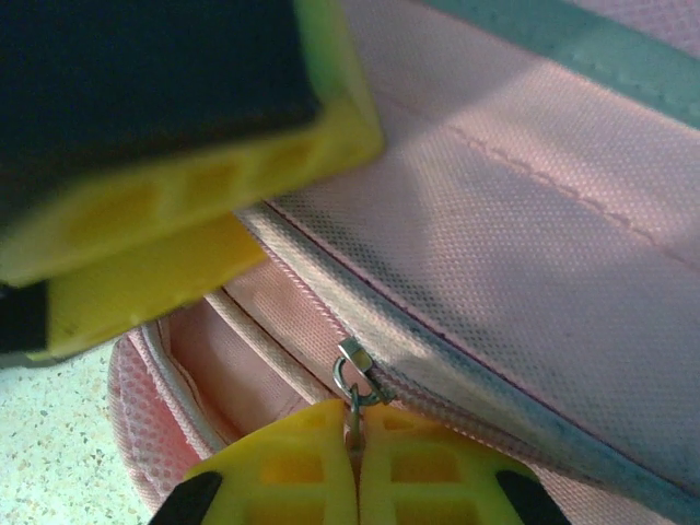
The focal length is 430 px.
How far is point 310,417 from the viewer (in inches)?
3.24

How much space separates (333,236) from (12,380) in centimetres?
23.5

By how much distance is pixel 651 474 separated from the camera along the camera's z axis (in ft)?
0.20

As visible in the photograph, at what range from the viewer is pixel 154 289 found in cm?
8.9

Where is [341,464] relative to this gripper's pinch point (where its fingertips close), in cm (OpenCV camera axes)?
(-0.3, -0.4, -2.7)

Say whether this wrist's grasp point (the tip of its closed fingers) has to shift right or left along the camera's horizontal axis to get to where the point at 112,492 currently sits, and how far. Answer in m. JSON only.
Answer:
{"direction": "left", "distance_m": 0.112}

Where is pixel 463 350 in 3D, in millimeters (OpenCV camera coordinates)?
(18, 13, 69)

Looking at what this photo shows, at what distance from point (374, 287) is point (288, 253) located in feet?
0.06

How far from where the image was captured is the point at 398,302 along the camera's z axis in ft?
0.24

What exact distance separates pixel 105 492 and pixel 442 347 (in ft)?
0.66

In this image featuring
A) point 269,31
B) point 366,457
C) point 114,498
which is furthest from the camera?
point 114,498

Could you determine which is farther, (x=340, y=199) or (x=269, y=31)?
(x=340, y=199)

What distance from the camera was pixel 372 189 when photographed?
79mm

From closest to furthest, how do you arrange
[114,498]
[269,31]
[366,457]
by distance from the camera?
1. [269,31]
2. [366,457]
3. [114,498]

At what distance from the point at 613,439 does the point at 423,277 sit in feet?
0.12

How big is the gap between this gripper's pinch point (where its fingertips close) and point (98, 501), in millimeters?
173

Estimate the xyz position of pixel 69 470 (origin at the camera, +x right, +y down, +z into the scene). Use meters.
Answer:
(-0.135, 0.098, 0.203)

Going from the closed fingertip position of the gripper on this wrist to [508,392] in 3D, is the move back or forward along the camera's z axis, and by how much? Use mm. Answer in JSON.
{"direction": "back", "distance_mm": 27}

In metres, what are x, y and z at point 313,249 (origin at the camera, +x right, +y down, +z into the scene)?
(-0.007, -0.003, 0.077)

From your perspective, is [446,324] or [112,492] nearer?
[446,324]

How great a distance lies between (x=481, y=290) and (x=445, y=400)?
0.02 metres

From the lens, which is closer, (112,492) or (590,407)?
(590,407)

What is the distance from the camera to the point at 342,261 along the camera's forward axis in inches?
2.99

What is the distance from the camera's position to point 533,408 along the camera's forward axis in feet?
0.21

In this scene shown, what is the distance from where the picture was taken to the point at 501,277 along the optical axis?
0.07m

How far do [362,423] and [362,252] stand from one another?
32 millimetres

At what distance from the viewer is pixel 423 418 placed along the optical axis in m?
0.08
